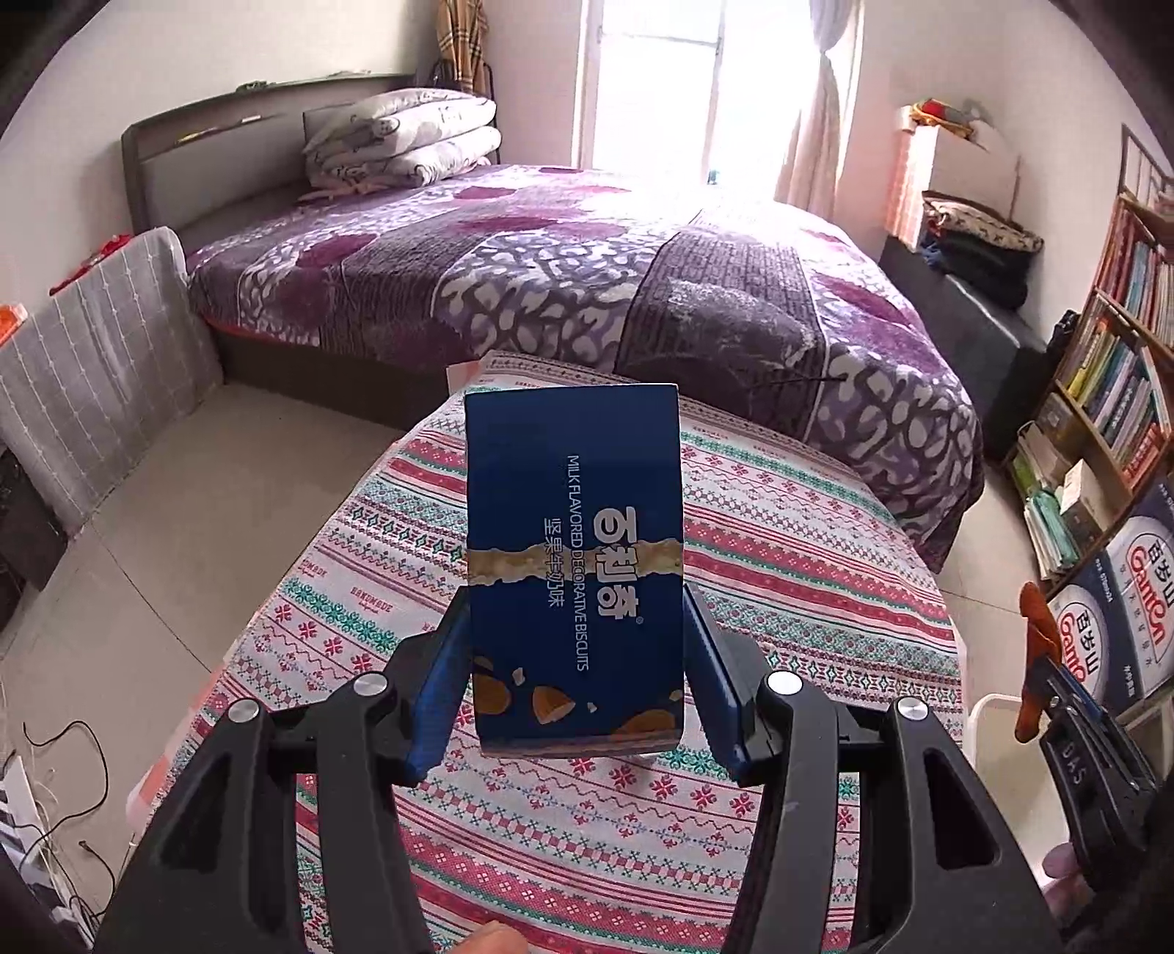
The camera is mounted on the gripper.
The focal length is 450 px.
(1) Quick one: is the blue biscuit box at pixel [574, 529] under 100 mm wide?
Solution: yep
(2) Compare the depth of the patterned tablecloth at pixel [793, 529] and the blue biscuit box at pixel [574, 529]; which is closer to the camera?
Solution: the blue biscuit box
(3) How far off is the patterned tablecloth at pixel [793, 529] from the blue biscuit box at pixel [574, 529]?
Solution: 346 mm
